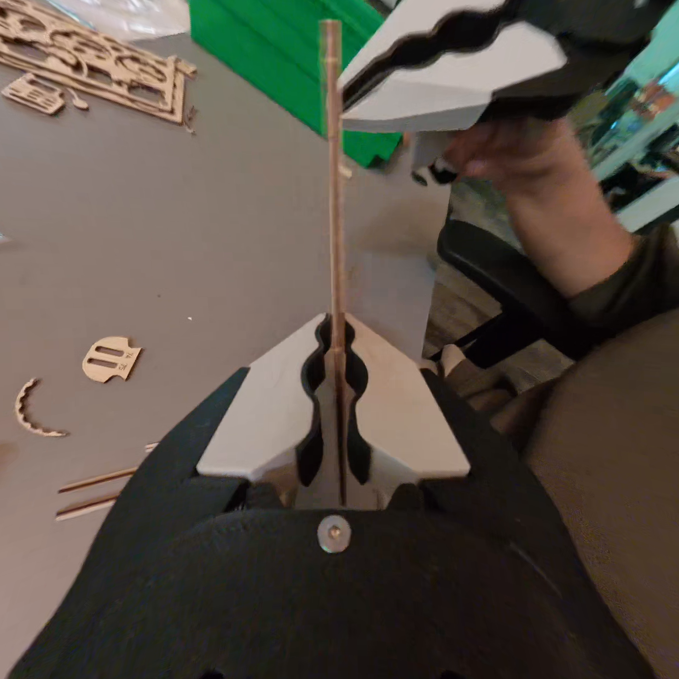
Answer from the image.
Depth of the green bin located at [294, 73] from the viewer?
342mm
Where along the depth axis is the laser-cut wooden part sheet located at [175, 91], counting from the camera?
286mm
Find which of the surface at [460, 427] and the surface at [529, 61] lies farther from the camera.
The surface at [529, 61]
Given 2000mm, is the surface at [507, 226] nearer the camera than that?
No
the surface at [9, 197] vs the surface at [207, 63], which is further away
The surface at [207, 63]
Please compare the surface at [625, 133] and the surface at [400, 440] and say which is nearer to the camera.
The surface at [400, 440]
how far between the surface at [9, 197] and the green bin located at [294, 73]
321mm
